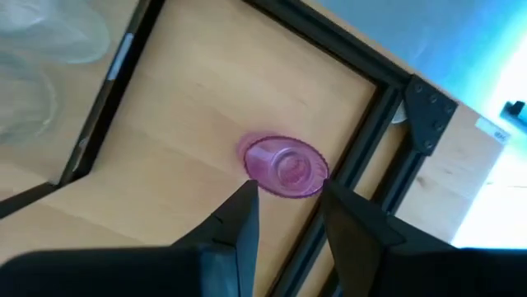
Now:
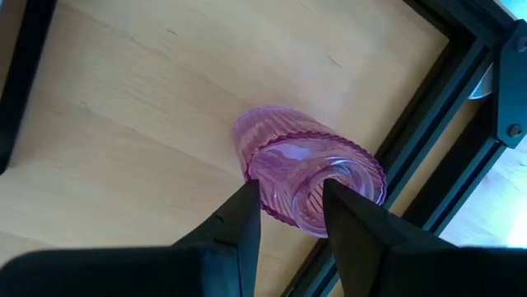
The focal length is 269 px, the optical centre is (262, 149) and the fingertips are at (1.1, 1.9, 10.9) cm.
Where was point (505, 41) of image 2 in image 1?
[406, 86]
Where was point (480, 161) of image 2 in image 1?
[410, 167]
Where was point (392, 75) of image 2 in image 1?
[342, 109]
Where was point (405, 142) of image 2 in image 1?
[354, 152]
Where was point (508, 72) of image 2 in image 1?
[413, 104]
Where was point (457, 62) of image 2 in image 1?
[379, 99]
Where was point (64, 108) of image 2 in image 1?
[131, 132]
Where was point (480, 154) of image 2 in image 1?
[408, 162]
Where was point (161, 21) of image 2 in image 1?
[194, 79]
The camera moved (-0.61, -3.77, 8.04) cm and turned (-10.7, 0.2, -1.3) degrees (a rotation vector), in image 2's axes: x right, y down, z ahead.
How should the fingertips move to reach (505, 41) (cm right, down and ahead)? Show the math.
Match in image 1: (406, 86)
Lens distortion: small
Without the rotation = (406, 86) rotated by (10.7, -0.2, 1.3) degrees = (416, 34)
Disparity in x = 416 - 505 = -89 px
Pixels from centre = 416 - 262 = 154 px
Depth = (focal length · move right - pixels from centre · move ahead) / disparity = (269 · (-0.61) - 154 · 8.04) / (-89) = (-164.09 - 1238.16) / (-89) = -1402.25 / (-89) = 15.8 cm
Right of the camera = (x - centre x) · depth / focal length = (505 - 262) · 15.8 / 269 = 14.3 cm
Down from the camera = (y - centre y) · depth / focal length = (41 - 149) · 15.8 / 269 = -6.3 cm
From the fingertips = (right, down, depth) - fingertips = (14.3, -6.3, 15.8) - (1.1, 1.9, 10.9) = (13.2, -8.2, 4.9) cm
Between the fingers? no
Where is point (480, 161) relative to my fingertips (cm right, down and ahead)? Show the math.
Match in image 1: (410, 167)
Lens distortion: small
Without the rotation = (410, 167) rotated by (10.7, -0.2, 1.3) degrees = (409, 120)
Disparity in x = 409 - 480 = -71 px
Pixels from centre = 409 - 262 = 147 px
Depth = (focal length · move right - pixels from centre · move ahead) / disparity = (269 · (-0.61) - 147 · 8.04) / (-71) = (-164.09 - 1181.88) / (-71) = -1345.97 / (-71) = 19.0 cm
Right of the camera ≈ 15.6 cm
Down from the camera ≈ 0.9 cm
From the fingertips = (right, down, depth) - fingertips = (15.6, 0.9, 19.0) - (1.1, 1.9, 10.9) = (14.5, -1.0, 8.1) cm
Between the fingers? no
